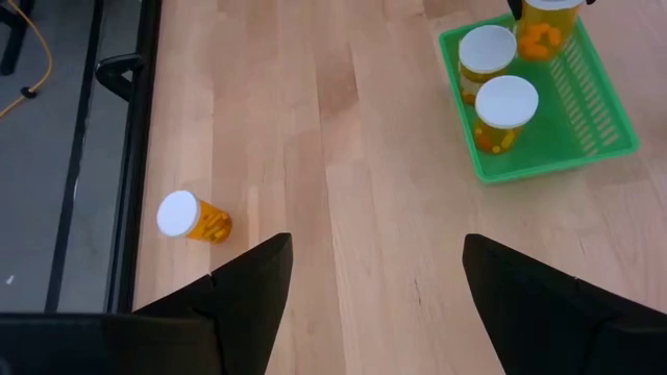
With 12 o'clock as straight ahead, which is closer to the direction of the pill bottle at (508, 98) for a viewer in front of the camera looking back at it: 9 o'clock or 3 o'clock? 9 o'clock
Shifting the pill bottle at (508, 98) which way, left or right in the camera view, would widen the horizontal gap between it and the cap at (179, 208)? right
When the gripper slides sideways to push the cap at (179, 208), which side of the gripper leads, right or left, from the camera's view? left
